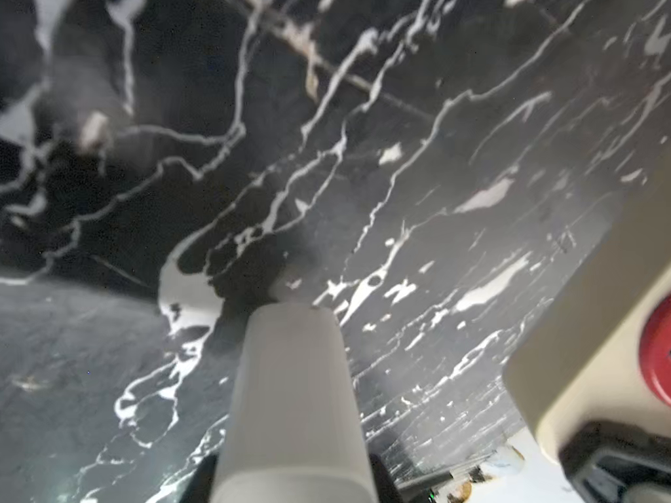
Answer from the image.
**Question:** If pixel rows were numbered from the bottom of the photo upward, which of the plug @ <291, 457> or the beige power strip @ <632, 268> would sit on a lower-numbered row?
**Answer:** The plug

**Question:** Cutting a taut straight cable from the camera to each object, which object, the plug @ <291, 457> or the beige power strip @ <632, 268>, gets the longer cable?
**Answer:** The beige power strip

